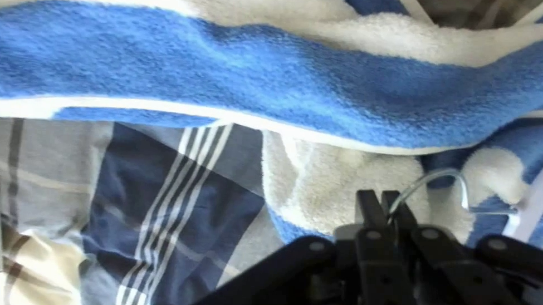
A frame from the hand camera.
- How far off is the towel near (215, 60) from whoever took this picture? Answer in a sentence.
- The distance from the camera to the towel near (215, 60) is 27.0 centimeters.
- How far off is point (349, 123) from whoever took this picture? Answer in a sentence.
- The distance from the camera to point (349, 123) is 25.1 centimeters.
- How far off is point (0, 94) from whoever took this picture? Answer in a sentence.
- The distance from the camera to point (0, 94) is 30.3 centimeters.
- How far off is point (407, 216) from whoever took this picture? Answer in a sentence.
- The distance from the camera to point (407, 216) is 13.9 centimeters.
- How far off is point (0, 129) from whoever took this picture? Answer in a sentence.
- The distance from the camera to point (0, 129) is 37.9 centimeters.
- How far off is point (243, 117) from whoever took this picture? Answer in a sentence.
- The distance from the camera to point (243, 117) is 28.0 centimeters.
